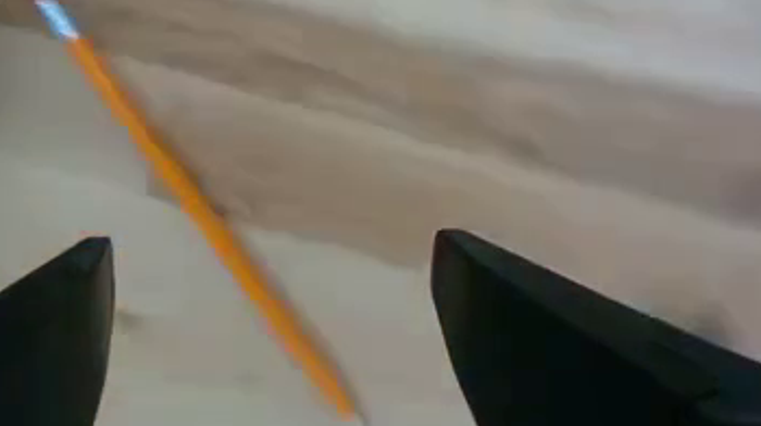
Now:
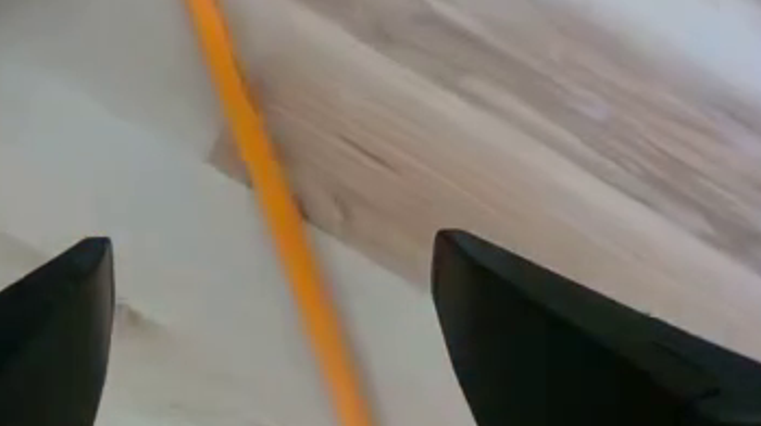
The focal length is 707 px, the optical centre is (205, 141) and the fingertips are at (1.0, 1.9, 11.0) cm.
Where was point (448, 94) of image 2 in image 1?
[297, 106]
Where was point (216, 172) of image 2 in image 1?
[154, 201]
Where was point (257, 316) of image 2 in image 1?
[210, 292]
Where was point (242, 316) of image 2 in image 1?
[200, 295]
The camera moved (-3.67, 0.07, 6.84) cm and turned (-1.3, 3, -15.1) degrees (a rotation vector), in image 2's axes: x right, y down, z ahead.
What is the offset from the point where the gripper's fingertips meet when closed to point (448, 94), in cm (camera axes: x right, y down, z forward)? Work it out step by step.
Same point in image 1: (297, 106)
Lens distortion: small
Without the rotation = (297, 106) rotated by (1.3, -3, 15.1) degrees = (268, 111)
Parallax in x = 268 - 448 = -180 px
Pixels from centre = 268 - 205 = 63 px
Depth = (focal length · move right - pixels from centre · move ahead) / parallax = (707 · (-3.67) - 63 · 6.84) / (-180) = (-2594.69 - 430.92) / (-180) = -3025.61 / (-180) = 16.8 cm
Right of the camera = (x - centre x) · depth / focal length = (448 - 205) · 16.8 / 707 = 5.8 cm
Down from the camera = (y - centre y) · depth / focal length = (94 - 141) · 16.8 / 707 = -1.1 cm
Offset = (right, down, depth) - fingertips = (5.8, -1.1, 16.8) - (1.0, 1.9, 11.0) = (4.8, -3.0, 5.8) cm
Is that point where the fingertips would close? no
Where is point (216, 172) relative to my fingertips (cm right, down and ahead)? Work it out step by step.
Same point in image 1: (154, 201)
Lens distortion: small
Without the rotation = (154, 201) rotated by (1.3, -3, 15.1) degrees = (105, 165)
Parallax in x = 105 - 216 = -111 px
Pixels from centre = 105 - 205 = -100 px
Depth = (focal length · move right - pixels from centre · move ahead) / parallax = (707 · (-3.67) - (-100) · 6.84) / (-111) = (-2594.69 - (-684)) / (-111) = -1910.69 / (-111) = 17.2 cm
Right of the camera = (x - centre x) · depth / focal length = (216 - 205) · 17.2 / 707 = 0.3 cm
Down from the camera = (y - centre y) · depth / focal length = (172 - 141) · 17.2 / 707 = 0.8 cm
Offset = (right, down, depth) - fingertips = (0.3, 0.8, 17.2) - (1.0, 1.9, 11.0) = (-0.7, -1.1, 6.2) cm
Is that point where the fingertips would close? no
